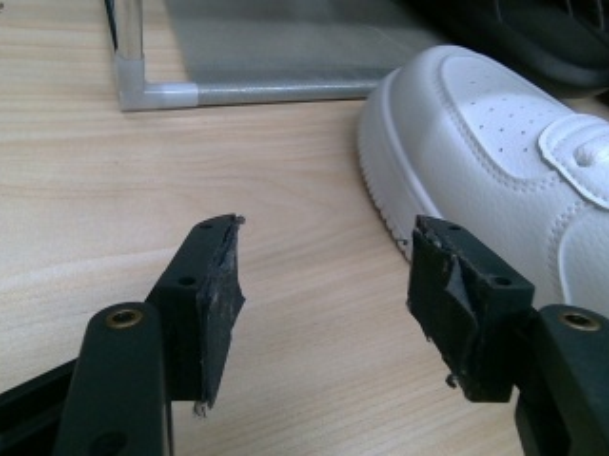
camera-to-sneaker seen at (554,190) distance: 13.9 cm.
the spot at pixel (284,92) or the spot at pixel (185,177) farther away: The spot at pixel (284,92).
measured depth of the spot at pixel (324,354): 15.3 cm.
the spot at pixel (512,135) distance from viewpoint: 15.9 cm.
